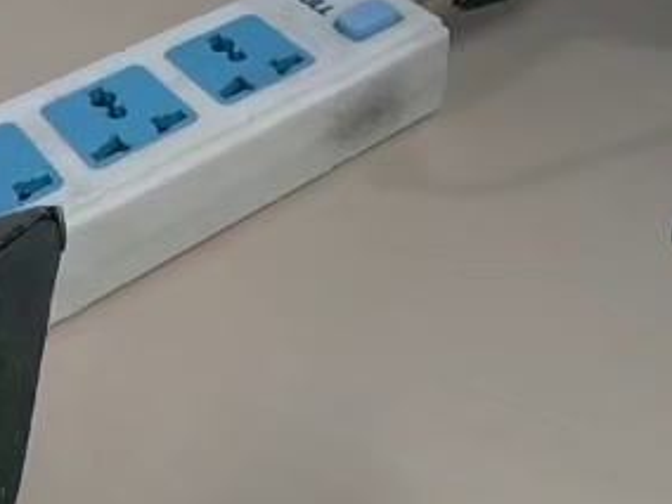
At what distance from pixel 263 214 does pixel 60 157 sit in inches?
2.57

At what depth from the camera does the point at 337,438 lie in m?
0.237

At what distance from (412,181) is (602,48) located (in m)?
0.101

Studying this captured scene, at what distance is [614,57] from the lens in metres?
0.340

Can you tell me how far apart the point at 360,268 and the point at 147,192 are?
66 millimetres

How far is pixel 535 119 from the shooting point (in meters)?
0.318

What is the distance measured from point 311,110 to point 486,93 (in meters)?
0.080

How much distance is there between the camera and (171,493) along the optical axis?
226 mm

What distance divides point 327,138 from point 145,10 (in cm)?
11.9

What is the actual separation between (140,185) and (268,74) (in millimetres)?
56

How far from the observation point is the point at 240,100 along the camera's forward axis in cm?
27.0

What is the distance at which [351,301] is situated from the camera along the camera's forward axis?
26.7 cm

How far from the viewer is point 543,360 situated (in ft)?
0.833

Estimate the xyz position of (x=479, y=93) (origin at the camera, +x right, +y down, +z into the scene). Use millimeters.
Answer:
(50, -56, 327)

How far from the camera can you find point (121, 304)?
265 millimetres

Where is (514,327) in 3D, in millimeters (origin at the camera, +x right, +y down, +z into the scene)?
(48, 20, 262)

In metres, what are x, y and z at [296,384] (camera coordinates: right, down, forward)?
(-0.010, 0.034, 0.248)

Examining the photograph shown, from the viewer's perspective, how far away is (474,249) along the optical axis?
0.919 feet
